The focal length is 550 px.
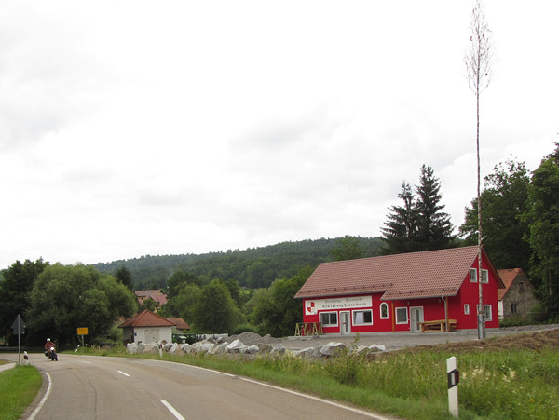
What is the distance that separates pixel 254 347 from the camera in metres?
25.5

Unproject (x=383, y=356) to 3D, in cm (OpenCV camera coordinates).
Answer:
(337, 475, 1800)

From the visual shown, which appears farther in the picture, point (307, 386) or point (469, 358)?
point (469, 358)

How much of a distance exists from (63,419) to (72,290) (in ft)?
173

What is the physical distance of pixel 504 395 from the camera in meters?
9.50

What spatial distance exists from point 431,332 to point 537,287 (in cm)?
2904

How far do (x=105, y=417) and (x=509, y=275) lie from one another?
179ft

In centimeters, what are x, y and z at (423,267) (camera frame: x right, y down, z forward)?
(1140, 457, 4391)

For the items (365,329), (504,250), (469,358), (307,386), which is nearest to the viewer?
(307,386)

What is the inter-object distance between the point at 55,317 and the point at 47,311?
5.00 feet

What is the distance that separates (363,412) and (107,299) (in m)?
55.7

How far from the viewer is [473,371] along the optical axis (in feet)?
37.1

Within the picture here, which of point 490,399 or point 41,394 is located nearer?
point 490,399

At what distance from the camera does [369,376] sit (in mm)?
13109

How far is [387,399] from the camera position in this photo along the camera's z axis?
10.4 m

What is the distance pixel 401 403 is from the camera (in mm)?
10055

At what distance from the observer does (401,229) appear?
235 ft

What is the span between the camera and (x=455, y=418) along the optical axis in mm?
8672

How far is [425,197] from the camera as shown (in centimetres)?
7075

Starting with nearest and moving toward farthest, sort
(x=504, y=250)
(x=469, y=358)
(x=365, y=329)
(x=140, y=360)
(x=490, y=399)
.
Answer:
(x=490, y=399) → (x=469, y=358) → (x=140, y=360) → (x=365, y=329) → (x=504, y=250)

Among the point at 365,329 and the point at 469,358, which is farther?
the point at 365,329

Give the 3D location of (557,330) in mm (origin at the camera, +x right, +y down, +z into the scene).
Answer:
(12239, 5289, 24406)

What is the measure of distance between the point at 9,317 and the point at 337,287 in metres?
42.0
